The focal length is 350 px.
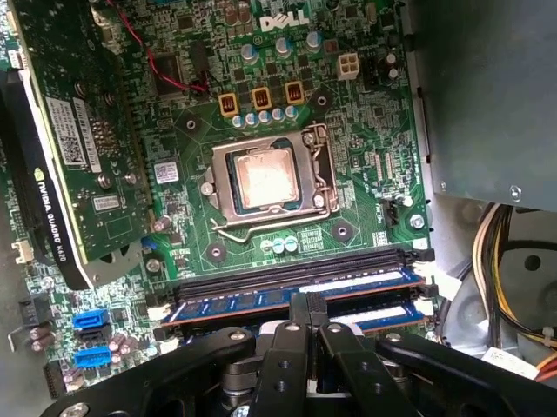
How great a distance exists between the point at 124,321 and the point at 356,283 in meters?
0.142

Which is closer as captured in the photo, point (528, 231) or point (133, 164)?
point (133, 164)

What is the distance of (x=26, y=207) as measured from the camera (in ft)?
0.631

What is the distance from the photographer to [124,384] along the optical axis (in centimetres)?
8.4

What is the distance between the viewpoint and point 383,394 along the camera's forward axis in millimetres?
77

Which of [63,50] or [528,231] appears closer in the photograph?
[63,50]

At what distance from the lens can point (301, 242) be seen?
20.2 centimetres

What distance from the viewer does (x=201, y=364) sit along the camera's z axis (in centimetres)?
9.6

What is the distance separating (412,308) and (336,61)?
0.141 m

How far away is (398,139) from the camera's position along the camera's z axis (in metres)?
0.194

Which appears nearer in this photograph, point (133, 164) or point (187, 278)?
point (133, 164)

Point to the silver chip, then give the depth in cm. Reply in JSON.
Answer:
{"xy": [265, 181], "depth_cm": 19.3}

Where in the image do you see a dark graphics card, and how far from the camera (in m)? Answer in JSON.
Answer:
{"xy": [62, 139], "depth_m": 0.131}

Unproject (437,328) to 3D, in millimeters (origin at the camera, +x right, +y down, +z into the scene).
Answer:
(94, 69, 202)

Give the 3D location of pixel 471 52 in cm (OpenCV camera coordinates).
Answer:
(8.1, -6.8, 14.4)

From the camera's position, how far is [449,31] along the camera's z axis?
0.158 meters

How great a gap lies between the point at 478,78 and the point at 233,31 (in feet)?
0.413

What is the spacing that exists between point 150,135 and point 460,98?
16.3cm

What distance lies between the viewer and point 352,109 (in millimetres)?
193
